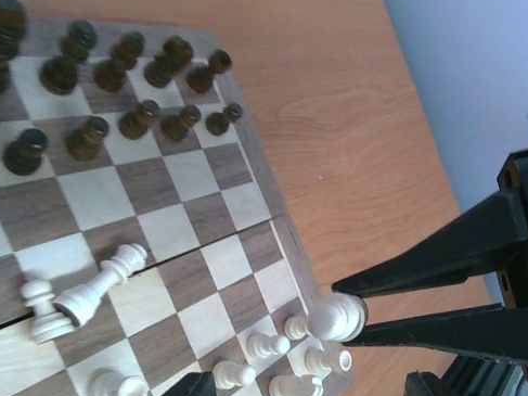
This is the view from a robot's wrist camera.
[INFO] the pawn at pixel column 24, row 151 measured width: 1.5 centimetres
